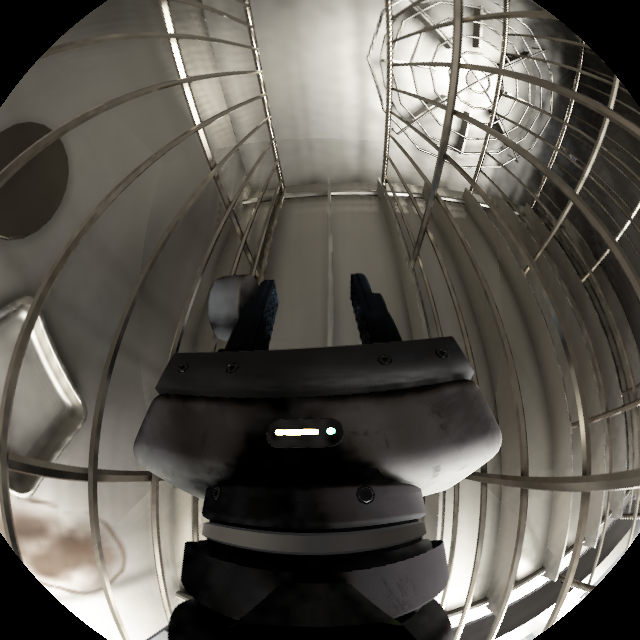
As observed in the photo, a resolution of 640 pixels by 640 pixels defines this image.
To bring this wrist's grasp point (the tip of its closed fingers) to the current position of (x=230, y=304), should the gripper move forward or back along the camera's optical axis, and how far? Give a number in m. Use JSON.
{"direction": "back", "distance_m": 0.037}

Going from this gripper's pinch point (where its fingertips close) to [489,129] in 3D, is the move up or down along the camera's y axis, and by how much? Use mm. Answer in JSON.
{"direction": "up", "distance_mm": 71}

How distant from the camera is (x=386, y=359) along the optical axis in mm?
71

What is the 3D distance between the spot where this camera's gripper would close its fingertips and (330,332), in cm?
4.1

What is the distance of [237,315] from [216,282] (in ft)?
0.09

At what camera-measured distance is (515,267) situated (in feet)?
0.70

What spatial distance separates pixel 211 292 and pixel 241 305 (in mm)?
21

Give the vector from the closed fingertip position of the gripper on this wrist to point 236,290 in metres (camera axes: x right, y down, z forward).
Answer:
(-0.043, 0.005, -0.035)

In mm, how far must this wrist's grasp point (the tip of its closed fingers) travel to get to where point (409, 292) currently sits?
106

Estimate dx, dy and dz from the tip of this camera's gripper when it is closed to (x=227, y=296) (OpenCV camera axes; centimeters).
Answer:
(-4.9, 0.9, -3.6)

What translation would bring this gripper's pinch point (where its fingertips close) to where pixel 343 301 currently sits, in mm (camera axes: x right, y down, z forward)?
(29, 3, 72)

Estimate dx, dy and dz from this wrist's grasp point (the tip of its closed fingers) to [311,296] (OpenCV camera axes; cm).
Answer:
(-0.4, -0.2, 7.8)

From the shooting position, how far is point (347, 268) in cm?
25.6

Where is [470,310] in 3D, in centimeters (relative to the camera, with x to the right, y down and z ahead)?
(16.5, -1.0, 21.7)

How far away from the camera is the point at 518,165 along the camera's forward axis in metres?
0.26

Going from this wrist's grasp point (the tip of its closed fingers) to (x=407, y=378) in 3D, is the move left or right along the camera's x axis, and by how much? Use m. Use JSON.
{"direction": "right", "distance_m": 0.031}

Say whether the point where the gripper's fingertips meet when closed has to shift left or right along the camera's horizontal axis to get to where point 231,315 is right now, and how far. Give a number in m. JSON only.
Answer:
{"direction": "left", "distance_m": 0.046}

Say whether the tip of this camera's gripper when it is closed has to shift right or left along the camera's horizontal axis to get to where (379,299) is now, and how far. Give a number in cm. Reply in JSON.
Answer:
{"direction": "right", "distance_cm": 3.8}

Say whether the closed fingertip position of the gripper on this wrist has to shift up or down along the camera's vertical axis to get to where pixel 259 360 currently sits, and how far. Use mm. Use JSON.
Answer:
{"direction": "down", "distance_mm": 36}

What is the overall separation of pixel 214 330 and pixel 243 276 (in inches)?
1.49
